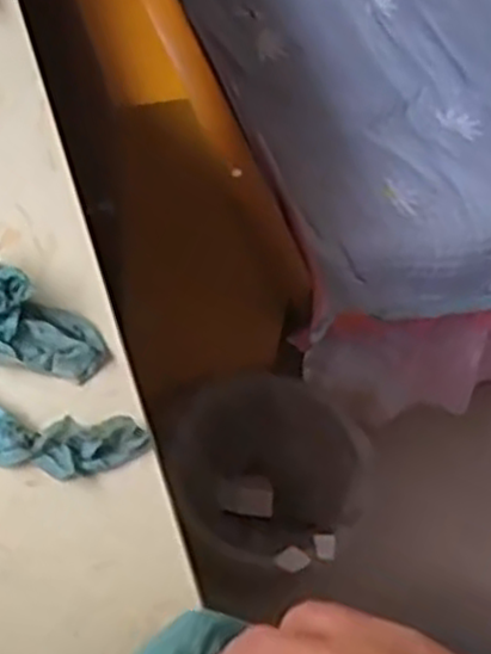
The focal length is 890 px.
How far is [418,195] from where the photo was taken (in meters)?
1.285

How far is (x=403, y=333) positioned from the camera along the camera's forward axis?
4.465 ft

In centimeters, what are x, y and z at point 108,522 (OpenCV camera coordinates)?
(-7.1, 10.0, 46.6)

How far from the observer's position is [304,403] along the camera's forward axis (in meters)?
1.384

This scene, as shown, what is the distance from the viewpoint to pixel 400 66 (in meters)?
1.459

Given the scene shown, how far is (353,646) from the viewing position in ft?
1.224

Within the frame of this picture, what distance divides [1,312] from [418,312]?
0.924 meters

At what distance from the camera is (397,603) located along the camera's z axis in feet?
4.928

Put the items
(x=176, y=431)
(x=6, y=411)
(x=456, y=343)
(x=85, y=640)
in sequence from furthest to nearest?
(x=456, y=343)
(x=176, y=431)
(x=6, y=411)
(x=85, y=640)

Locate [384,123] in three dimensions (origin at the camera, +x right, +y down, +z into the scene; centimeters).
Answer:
(21.9, -32.2, 138.7)

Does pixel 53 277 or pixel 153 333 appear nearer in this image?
pixel 53 277

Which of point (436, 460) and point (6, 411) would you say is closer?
point (6, 411)

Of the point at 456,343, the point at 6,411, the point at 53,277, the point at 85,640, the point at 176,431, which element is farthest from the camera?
the point at 456,343

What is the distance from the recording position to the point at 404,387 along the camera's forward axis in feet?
4.803

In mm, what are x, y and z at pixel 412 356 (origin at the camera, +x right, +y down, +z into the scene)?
(260, 44, 1409)

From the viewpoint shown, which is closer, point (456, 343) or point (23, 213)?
point (23, 213)

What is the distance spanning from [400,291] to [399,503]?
0.401m

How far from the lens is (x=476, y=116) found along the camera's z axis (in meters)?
1.400

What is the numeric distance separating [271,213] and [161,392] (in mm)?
456

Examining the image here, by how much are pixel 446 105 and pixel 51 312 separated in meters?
1.052

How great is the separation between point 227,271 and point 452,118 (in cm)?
53.0

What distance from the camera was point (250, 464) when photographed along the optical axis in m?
1.436

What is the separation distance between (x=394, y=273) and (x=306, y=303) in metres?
0.195
